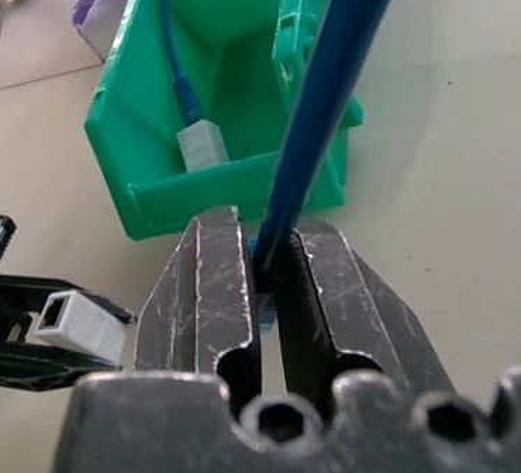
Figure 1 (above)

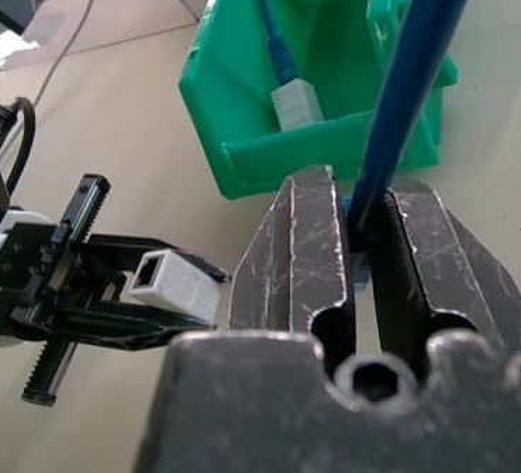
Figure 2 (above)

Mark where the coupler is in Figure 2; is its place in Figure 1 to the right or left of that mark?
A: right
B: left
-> B
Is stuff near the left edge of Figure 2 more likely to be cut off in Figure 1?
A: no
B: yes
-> B
